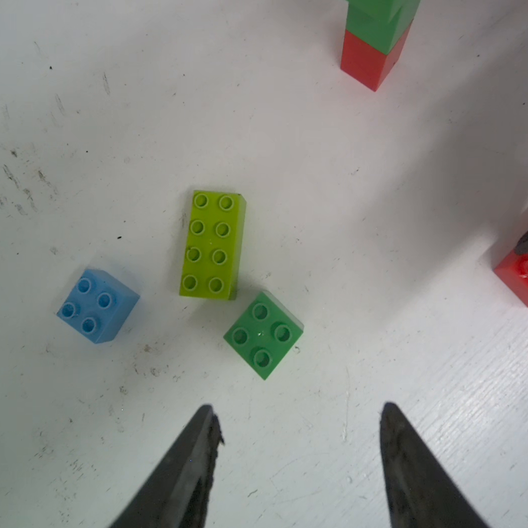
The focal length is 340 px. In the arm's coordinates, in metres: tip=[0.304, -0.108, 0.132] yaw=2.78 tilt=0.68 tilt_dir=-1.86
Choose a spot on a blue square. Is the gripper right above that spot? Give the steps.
Blue square: at (97, 305)
Spot straight below the gripper: (312, 356)
Error right in the picture ~ -0.129 m
Error up in the picture ~ 0.030 m
Picture right, in the arm's axes = (cos(yaw), sin(yaw)) = (cos(2.78), sin(2.78)) = (-0.935, 0.354)
Picture up, in the arm's axes = (-sin(yaw), cos(yaw)) = (-0.354, -0.935)
Move = error right * picture right + error up * picture up = -0.129 * (-0.935, 0.354) + 0.030 * (-0.354, -0.935) = (0.110, -0.074) m
New position = tip + move = (0.304, -0.108) + (0.110, -0.074) = (0.414, -0.182) m
Length of the move = sqrt(0.110**2 + (-0.074)**2) = 0.133 m
Lined up (within 0.02 m)? 0.133 >= 0.02, so no
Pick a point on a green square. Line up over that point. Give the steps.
Green square: at (264, 334)
Spot straight below the gripper: (312, 356)
Error right in the picture ~ -0.025 m
Error up in the picture ~ 0.015 m
Picture right, in the arm's axes = (cos(yaw), sin(yaw)) = (cos(2.78), sin(2.78)) = (-0.935, 0.354)
Picture up, in the arm's axes = (-sin(yaw), cos(yaw)) = (-0.354, -0.935)
Move = error right * picture right + error up * picture up = -0.025 * (-0.935, 0.354) + 0.015 * (-0.354, -0.935) = (0.018, -0.023) m
New position = tip + move = (0.304, -0.108) + (0.018, -0.023) = (0.322, -0.131) m
Length of the move = sqrt(0.018**2 + (-0.023)**2) = 0.029 m
Lined up before moving (within 0.02 m)? 0.029 >= 0.02, so no
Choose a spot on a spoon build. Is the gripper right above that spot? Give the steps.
Spoon build: at (372, 1)
Spot straight below the gripper: (312, 356)
Error right in the picture ~ 0.033 m
Error up in the picture ~ 0.165 m
Picture right, in the arm's axes = (cos(yaw), sin(yaw)) = (cos(2.78), sin(2.78)) = (-0.935, 0.354)
Picture up, in the arm's axes = (-sin(yaw), cos(yaw)) = (-0.354, -0.935)
Move = error right * picture right + error up * picture up = 0.033 * (-0.935, 0.354) + 0.165 * (-0.354, -0.935) = (-0.089, -0.143) m
New position = tip + move = (0.304, -0.108) + (-0.089, -0.143) = (0.215, -0.251) m
Length of the move = sqrt((-0.089)**2 + (-0.143)**2) = 0.168 m
Lined up (within 0.02 m)? 0.168 >= 0.02, so no
